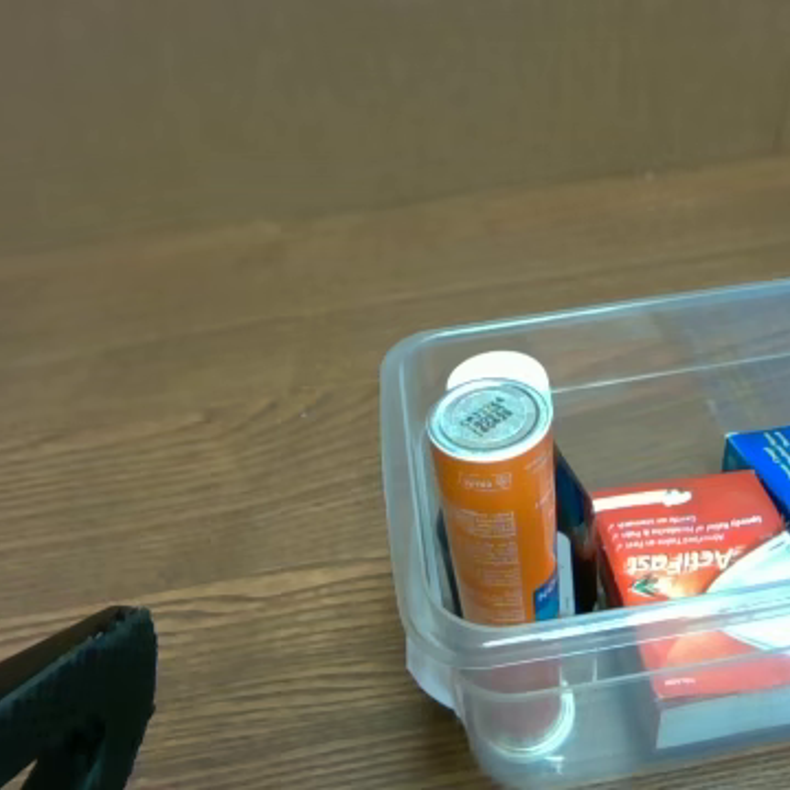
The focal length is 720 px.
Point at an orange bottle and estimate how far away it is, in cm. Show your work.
Pixel: (497, 510)
Edges: (440, 491), (554, 486)
Apparent size = √((554 - 440)² + (491 - 486)²) = 114 px
Actual size ≈ 2.5 cm
Depth = focal length · actual size / apparent size = 720 · 2.5 / 114 = 15.8 cm
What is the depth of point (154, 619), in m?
0.29
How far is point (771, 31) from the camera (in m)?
0.57
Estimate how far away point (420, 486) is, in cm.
19.2
